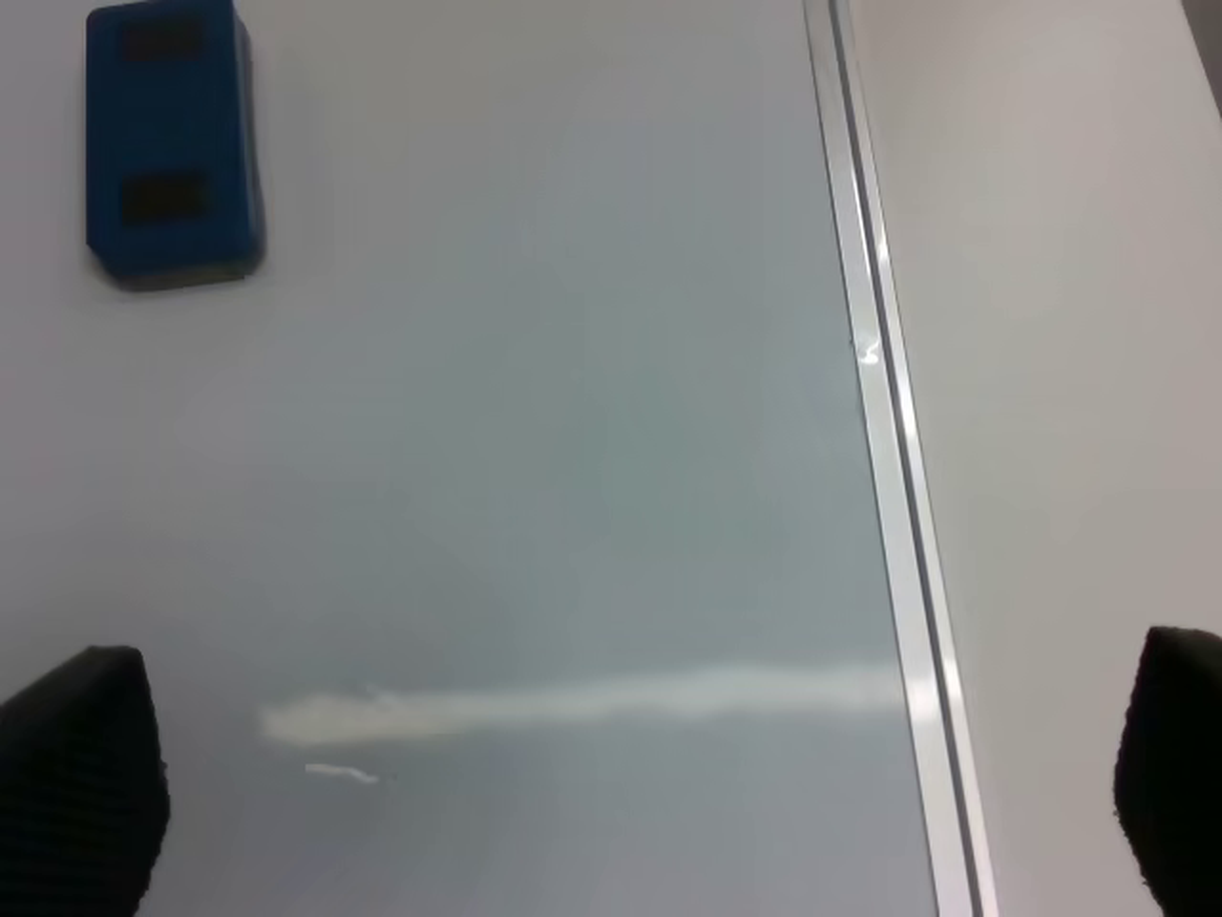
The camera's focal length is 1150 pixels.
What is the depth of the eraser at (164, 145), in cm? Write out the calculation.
Actual size ≈ 5.8 cm
Opposite edges: (84, 145), (254, 145)
Size in the image = 254 − 84 = 170 px
Depth = focal length × actual size ÷ size in the image = 1150 × 5.8 ÷ 170 = 39.2 cm
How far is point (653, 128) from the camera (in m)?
0.437
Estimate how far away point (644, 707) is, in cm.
35.1
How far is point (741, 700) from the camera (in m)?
0.351
